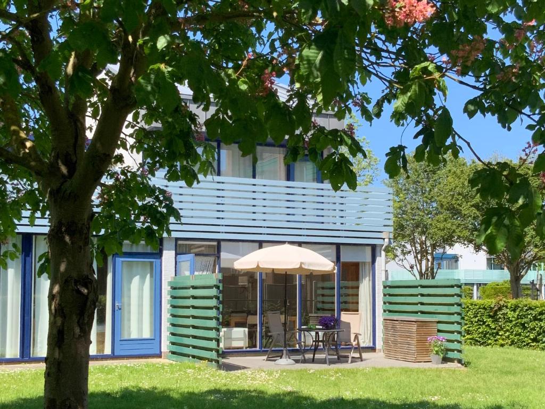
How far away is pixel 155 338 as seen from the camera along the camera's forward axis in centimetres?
1647

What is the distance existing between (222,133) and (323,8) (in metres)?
1.29

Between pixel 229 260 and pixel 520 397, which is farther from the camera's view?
pixel 229 260

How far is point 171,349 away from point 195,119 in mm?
9338

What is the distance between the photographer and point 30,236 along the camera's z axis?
15461 mm

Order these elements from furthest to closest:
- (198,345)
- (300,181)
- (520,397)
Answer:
(300,181)
(198,345)
(520,397)

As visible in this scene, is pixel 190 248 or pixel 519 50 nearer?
pixel 519 50

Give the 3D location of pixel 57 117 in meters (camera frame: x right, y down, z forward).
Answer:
(-1.72, -0.69, 5.77)

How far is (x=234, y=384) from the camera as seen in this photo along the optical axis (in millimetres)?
11906

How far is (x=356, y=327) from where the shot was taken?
1695 cm

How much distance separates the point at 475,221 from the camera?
35125 mm

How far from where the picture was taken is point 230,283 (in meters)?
17.3

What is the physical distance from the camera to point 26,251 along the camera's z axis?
50.8ft

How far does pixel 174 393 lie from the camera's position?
1070 cm

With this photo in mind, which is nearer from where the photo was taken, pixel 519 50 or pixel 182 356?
pixel 519 50

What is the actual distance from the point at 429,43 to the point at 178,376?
29.6 ft

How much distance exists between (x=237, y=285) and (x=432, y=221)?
22308 mm

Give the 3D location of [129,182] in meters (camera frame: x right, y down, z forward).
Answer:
(-1.71, -0.26, 8.63)

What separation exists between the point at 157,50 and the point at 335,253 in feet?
48.8

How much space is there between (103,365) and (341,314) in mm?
5663

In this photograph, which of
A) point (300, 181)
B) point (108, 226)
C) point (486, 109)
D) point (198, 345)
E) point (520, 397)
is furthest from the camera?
point (300, 181)

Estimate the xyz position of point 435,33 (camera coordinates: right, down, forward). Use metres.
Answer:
(1.09, -1.15, 4.84)

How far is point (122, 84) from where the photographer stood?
5.13 metres
